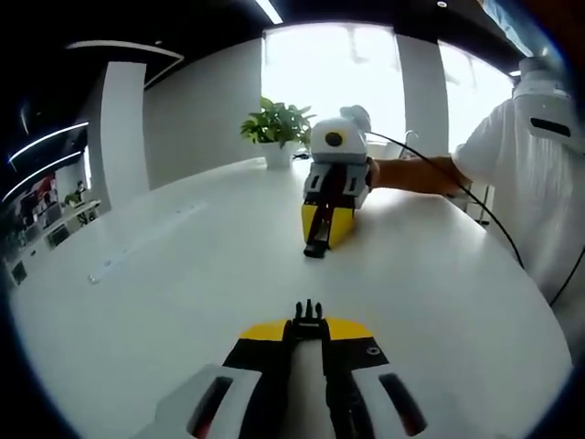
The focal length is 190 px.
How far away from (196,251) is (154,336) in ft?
0.444

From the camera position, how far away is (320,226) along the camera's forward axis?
25.9 cm

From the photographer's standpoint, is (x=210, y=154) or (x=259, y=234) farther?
(x=210, y=154)

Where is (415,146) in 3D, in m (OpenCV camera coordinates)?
(1.293, -0.937, 1.761)

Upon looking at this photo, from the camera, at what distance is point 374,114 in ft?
5.872

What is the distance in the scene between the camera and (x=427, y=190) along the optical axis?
0.357m

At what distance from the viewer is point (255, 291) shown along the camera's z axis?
6.48 inches

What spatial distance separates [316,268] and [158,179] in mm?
3259

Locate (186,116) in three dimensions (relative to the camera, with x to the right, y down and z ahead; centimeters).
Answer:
(-157.3, -156.6, 199.7)

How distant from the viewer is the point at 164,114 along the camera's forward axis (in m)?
2.001

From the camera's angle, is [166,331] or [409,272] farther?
[409,272]

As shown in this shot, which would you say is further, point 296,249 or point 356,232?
point 356,232

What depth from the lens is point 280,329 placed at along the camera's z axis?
0.095 meters

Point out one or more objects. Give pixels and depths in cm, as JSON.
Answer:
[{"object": "white counter", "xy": [164, 302], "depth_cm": 14.3}]

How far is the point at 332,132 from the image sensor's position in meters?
0.238

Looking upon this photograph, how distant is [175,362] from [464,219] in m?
0.470

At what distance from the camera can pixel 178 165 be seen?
7.551 ft

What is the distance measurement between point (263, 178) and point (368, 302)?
0.588m
